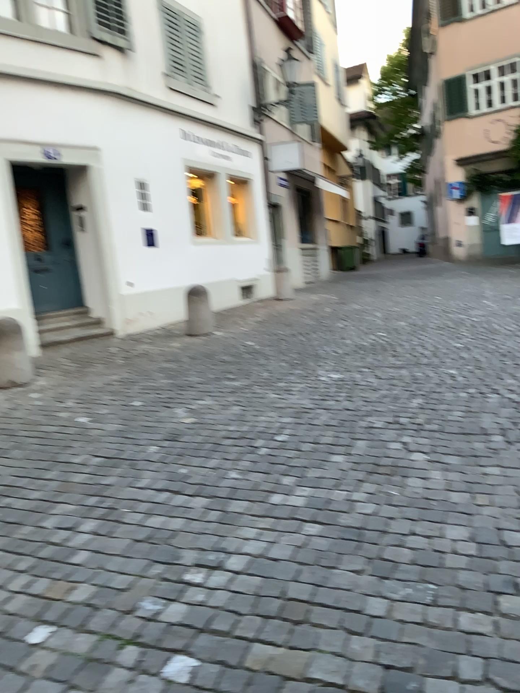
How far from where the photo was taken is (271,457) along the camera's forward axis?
3375 mm

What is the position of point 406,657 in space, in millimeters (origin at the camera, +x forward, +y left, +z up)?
(1736, -444, -961)

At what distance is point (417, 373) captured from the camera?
189 inches

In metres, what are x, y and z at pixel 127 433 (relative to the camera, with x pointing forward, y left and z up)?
(3.97, 0.90, -0.65)

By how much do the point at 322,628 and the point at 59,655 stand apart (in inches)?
33.8

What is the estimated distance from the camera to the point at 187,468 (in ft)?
10.8

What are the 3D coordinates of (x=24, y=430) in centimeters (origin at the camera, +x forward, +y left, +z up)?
(414, 168, -66)

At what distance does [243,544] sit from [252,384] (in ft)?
8.42

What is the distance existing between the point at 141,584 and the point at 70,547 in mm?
490

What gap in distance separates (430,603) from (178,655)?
0.86m

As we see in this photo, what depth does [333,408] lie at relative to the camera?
13.6 ft

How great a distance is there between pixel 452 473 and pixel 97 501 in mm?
1828

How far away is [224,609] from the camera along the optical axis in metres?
2.04

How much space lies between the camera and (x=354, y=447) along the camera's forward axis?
343 cm

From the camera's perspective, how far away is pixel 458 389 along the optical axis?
432 centimetres

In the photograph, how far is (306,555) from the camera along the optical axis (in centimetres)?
233

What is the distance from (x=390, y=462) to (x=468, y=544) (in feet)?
2.83

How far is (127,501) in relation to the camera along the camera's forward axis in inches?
116
